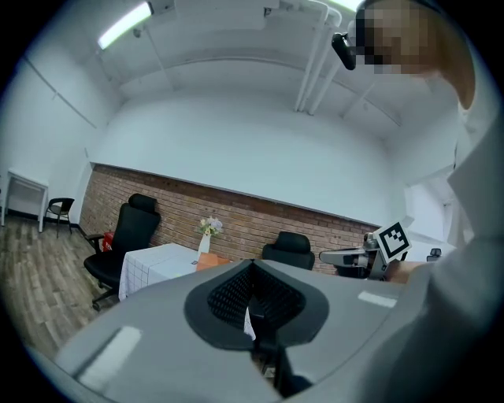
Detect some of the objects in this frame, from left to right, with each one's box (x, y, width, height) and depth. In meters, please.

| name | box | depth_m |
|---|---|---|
| white flower vase | [196, 235, 15, 26] | 0.976 |
| orange box | [196, 253, 35, 18] | 0.775 |
| black office chair | [262, 231, 53, 39] | 1.009 |

